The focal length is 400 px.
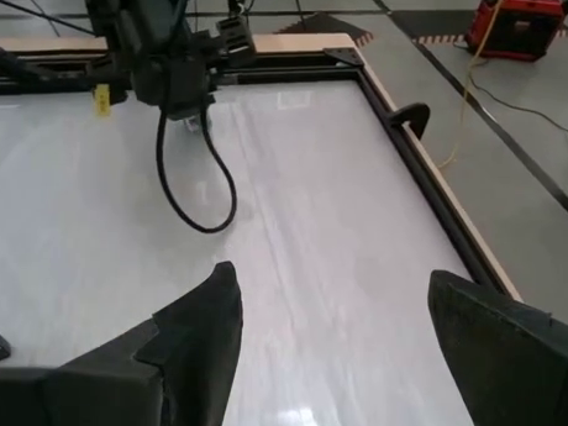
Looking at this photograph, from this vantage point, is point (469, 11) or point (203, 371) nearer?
point (203, 371)

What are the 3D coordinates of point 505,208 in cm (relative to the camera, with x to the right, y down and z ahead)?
(95.3, -2.1, 166.0)

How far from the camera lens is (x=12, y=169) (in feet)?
1.627

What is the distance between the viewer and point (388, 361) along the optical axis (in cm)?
36.1

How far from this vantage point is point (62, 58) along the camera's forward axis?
0.633 metres

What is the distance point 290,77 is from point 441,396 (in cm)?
51.4

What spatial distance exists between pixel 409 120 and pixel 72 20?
63.2 centimetres

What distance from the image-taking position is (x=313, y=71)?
66.4 centimetres

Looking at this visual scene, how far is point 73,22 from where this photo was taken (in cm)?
74.1

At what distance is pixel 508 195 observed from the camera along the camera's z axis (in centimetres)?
170.6

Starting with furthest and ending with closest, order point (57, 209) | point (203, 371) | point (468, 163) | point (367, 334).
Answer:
point (468, 163) → point (57, 209) → point (367, 334) → point (203, 371)

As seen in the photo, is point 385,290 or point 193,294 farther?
point 385,290

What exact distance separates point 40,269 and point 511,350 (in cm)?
44.2

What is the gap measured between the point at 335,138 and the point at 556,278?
4.372 feet

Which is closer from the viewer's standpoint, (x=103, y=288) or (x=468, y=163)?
(x=103, y=288)

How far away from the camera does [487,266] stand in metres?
0.419

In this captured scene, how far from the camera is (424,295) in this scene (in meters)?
0.409

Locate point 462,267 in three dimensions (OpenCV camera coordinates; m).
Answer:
(0.200, 0.061, 0.435)

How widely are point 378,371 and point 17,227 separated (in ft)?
1.317

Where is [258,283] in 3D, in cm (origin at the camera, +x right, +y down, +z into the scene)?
(-2.5, 7.2, 41.0)

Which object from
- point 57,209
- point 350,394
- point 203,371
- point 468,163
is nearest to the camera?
point 203,371

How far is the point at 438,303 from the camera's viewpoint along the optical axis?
0.098 meters

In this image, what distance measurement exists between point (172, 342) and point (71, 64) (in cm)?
68.4
